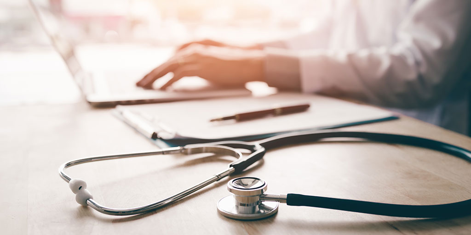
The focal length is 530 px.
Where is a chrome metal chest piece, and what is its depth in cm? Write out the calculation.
Pixel: (246, 200)
Edge pixels: (219, 199), (277, 202)
Apparent size = √((277 - 219)² + (202 - 199)²) = 58 px
Real size ≈ 4.3 cm
Depth = focal length × real size / apparent size = 530 × 4.3 / 58 = 39.3 cm
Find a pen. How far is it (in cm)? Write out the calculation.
Pixel: (265, 113)
Edge pixels: (209, 120), (309, 105)
Apparent size = √((309 - 209)² + (120 - 105)²) = 101 px
Real size ≈ 11.6 cm
Depth = focal length × real size / apparent size = 530 × 11.6 / 101 = 60.9 cm
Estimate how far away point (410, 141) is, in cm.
51.6
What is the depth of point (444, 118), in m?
0.89
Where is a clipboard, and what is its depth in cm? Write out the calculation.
Pixel: (204, 130)
Edge pixels: (120, 118), (393, 114)
Apparent size = √((393 - 120)² + (118 - 114)²) = 273 px
Real size ≈ 30.4 cm
Depth = focal length × real size / apparent size = 530 × 30.4 / 273 = 59.0 cm
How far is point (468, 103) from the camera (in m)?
0.86
